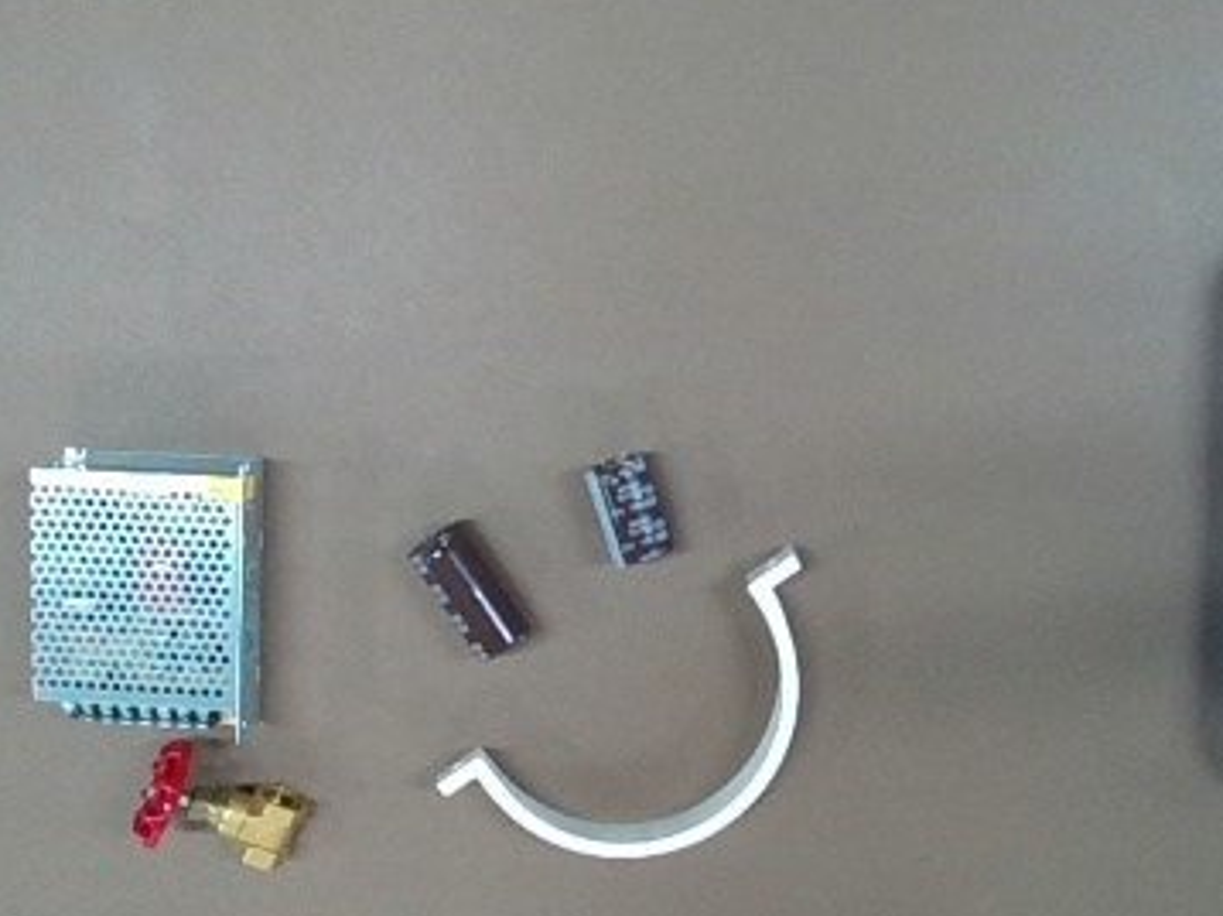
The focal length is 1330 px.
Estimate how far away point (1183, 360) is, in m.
0.598
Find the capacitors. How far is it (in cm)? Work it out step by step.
Location: (469, 593)
Opposite edges: (433, 530), (511, 647)
Size in the image = √((511 − 433)² + (647 − 530)²) = 141 px
Real size ≈ 6.5 cm
Depth = focal length × real size ÷ size in the image = 1330 × 6.5 ÷ 141 = 61.3 cm
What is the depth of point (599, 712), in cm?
63.6
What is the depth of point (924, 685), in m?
0.625
